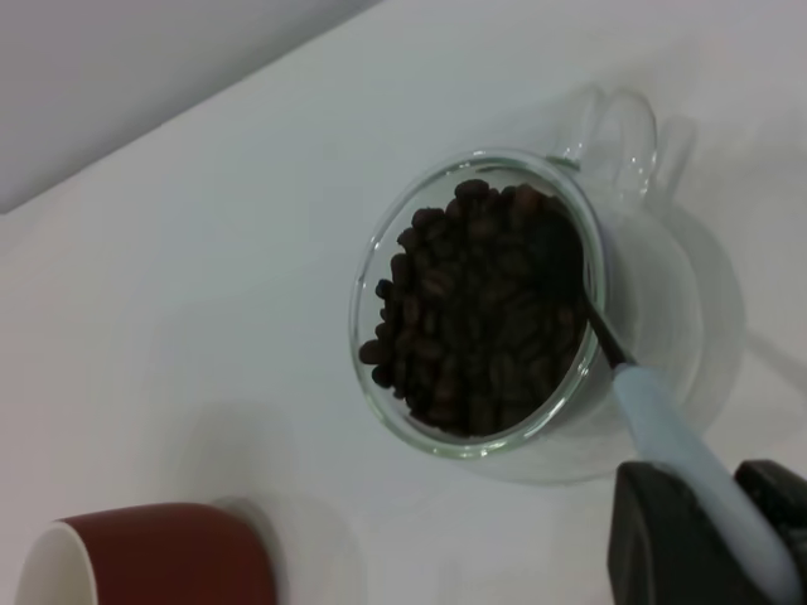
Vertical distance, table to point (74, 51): 0.066 meters
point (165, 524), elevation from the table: 0.052 meters
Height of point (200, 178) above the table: 0.000 meters
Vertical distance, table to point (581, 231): 0.072 meters
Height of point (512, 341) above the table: 0.070 meters
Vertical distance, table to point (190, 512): 0.036 meters
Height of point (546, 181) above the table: 0.069 meters
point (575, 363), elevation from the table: 0.073 meters
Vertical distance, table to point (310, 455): 0.000 meters
